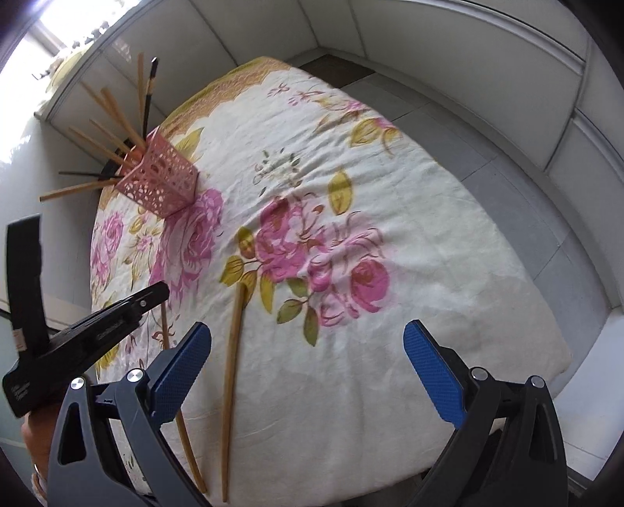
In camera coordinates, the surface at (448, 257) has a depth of 6.2 inches.
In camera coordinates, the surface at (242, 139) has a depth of 12.1 inches.
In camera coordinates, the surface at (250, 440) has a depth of 6.3 inches.
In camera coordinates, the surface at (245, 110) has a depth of 13.4 inches.
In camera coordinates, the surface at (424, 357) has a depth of 3.5 inches.
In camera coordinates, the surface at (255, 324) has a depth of 7.8 inches.
